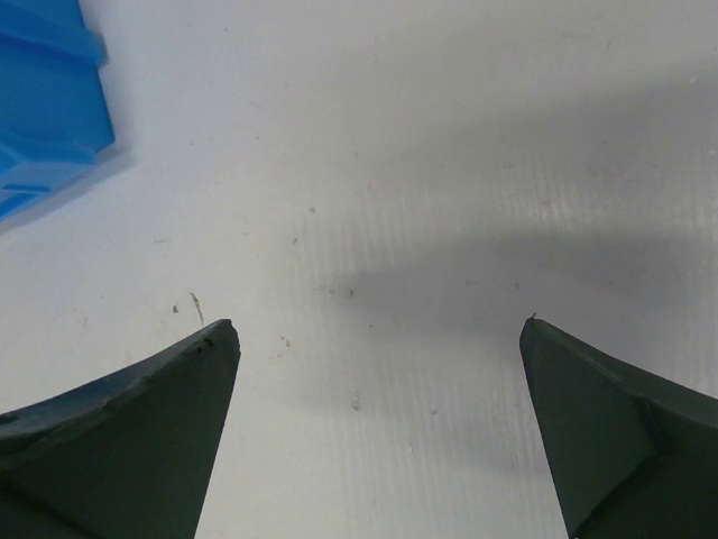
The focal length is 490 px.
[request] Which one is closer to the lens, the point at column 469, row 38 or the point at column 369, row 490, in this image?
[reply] point at column 469, row 38
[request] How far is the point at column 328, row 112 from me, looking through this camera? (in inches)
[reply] 8.0
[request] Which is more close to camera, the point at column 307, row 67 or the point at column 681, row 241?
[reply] point at column 681, row 241
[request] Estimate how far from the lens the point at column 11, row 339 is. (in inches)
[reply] 13.3
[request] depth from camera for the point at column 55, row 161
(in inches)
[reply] 9.0
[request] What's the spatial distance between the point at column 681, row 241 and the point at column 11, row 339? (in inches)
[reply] 15.4
